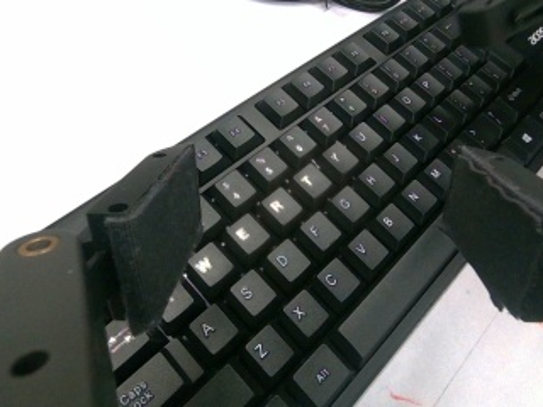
Less than 30 cm from the camera: is that where point (83, 21) is?
yep
Give me the range from the camera to point (233, 292). (Unit: cm) Tell me briefly.
Its depth is about 13.9 cm.
If you measured straight from point (83, 21) to point (292, 104) with a ruler, what would you get? (Unit: cm) Tell me briefly.
Close to 14.0 cm.
i need the depth for point (285, 243)
(Unit: cm) Tell me briefly.
That's 14.9 cm.
Please give distance of point (233, 292) from point (285, 350). (Unit: cm) Tell me briefly.
Close to 2.8 cm.
Which is the more faraway one, point (199, 292) or point (292, 104)? Tell me briefly.
Point (292, 104) is the more distant one.
